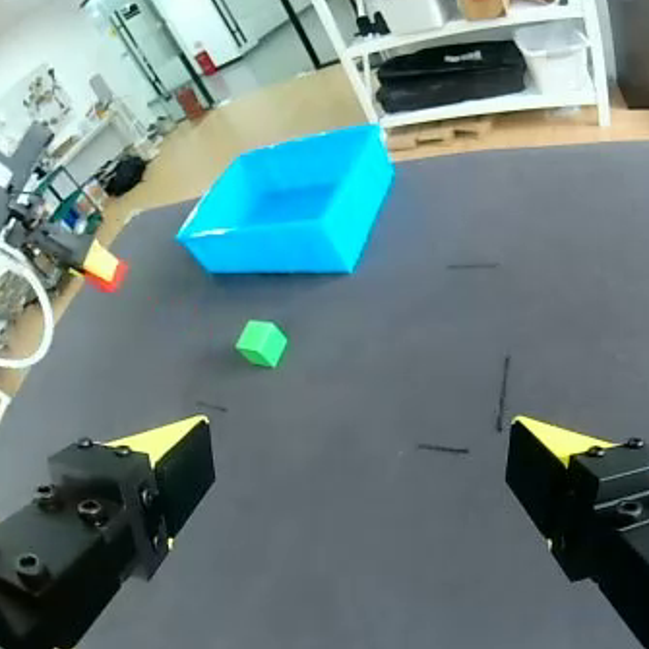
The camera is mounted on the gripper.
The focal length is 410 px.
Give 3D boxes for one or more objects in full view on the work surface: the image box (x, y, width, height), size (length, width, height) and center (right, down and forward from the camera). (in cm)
green cube: [236, 320, 51, 48], [3.5, 3.3, 2.7], [-5.5, 2.1, 37.8] cm

